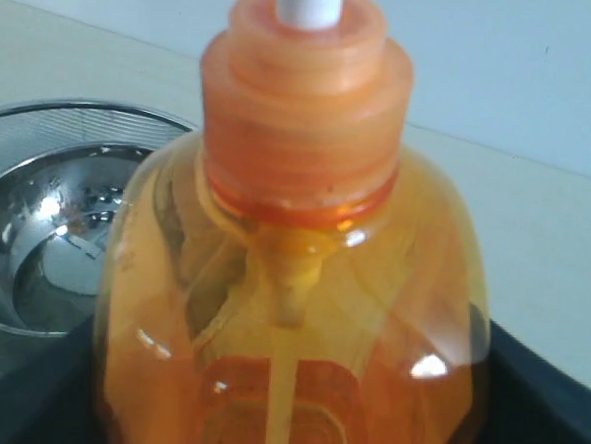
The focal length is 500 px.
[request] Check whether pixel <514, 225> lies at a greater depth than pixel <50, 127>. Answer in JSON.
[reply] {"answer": true}
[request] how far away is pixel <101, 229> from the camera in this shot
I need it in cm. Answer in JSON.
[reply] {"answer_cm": 31.1}
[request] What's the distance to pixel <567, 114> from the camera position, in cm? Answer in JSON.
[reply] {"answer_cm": 40.2}
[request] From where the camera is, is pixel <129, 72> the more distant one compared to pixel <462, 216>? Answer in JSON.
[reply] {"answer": true}
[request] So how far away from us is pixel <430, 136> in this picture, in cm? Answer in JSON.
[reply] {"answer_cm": 46.5}
